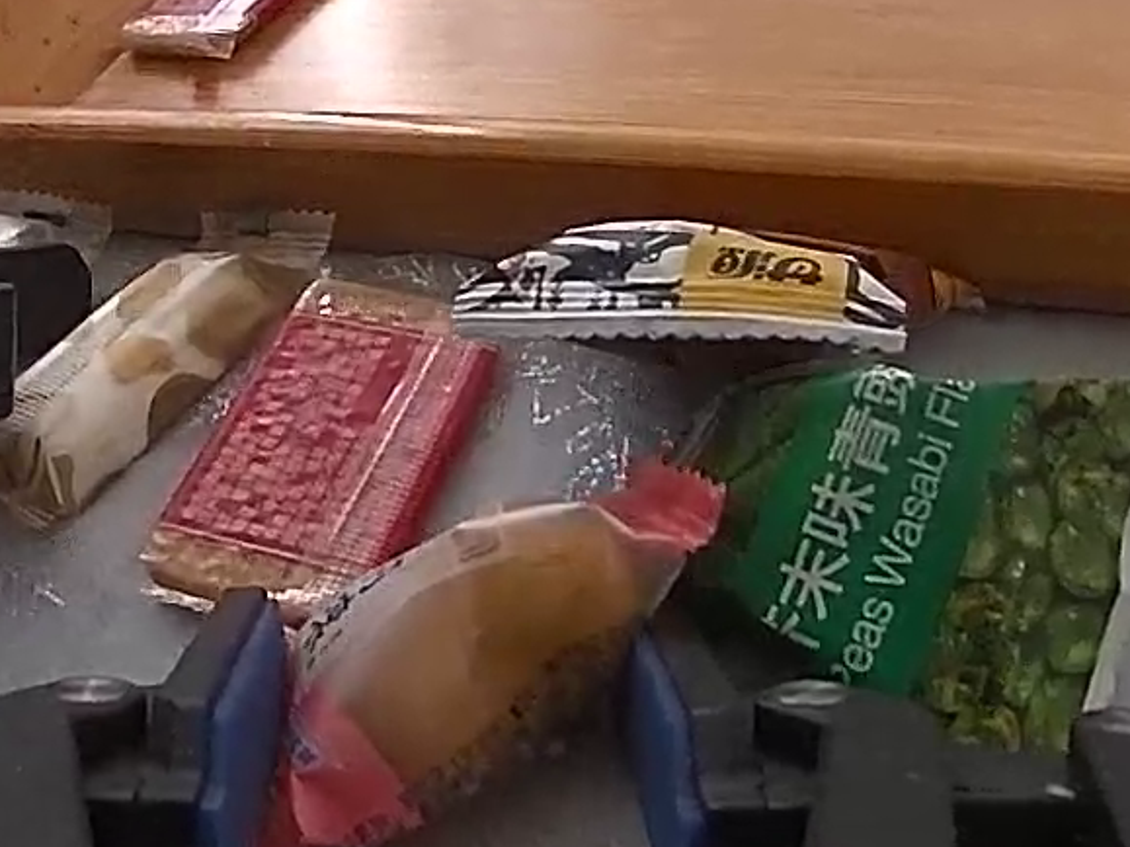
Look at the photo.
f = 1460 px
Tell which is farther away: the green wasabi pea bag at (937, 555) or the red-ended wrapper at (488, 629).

the green wasabi pea bag

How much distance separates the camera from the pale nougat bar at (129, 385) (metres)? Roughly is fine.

roughly 0.22 metres

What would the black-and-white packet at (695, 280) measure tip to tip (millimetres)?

roughly 55 millimetres

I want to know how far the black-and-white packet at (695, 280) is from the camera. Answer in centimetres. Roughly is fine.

roughly 18 centimetres

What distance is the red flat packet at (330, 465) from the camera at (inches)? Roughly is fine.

roughly 8 inches

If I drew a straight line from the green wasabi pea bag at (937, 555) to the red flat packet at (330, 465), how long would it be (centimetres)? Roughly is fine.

roughly 9 centimetres

